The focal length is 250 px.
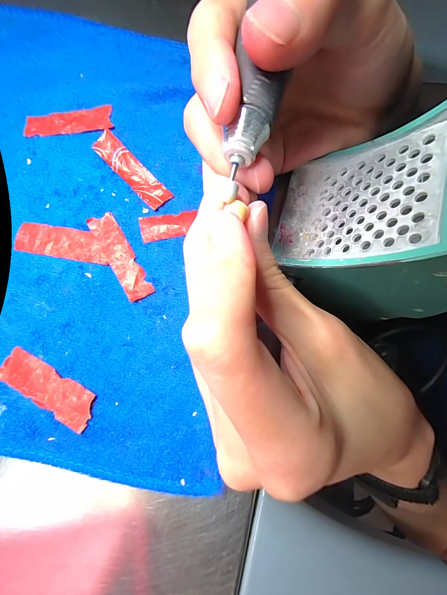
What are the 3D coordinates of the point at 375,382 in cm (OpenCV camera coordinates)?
(5.9, 3.3, 10.0)

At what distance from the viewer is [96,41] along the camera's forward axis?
18.6 centimetres

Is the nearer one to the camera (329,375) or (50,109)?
(329,375)

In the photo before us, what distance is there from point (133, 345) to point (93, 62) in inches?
8.02

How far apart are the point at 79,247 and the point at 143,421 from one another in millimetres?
110

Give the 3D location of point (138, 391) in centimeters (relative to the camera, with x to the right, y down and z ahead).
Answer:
(-4.8, 5.3, 14.3)

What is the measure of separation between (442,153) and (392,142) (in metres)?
0.028

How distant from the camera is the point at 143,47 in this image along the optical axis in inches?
7.31

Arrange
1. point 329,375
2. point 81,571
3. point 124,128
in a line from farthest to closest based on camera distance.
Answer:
point 124,128 → point 81,571 → point 329,375

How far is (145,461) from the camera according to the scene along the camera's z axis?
0.447ft

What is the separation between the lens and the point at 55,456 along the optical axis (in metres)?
0.135

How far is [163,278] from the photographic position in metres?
0.155

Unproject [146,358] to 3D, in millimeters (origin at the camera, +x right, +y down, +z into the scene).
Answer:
(-44, 35, 146)

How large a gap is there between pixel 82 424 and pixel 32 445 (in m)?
0.029

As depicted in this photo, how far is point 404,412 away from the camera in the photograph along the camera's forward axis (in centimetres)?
10.3

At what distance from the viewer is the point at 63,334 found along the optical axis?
0.485 ft

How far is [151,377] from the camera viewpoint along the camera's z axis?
0.144 m

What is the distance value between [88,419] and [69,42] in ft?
0.849

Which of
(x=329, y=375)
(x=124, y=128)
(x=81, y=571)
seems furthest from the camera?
(x=124, y=128)

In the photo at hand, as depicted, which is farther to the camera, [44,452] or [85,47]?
[85,47]

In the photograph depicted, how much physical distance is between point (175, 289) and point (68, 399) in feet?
0.274

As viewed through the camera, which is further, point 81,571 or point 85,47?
point 85,47

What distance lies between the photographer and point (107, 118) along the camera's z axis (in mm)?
170
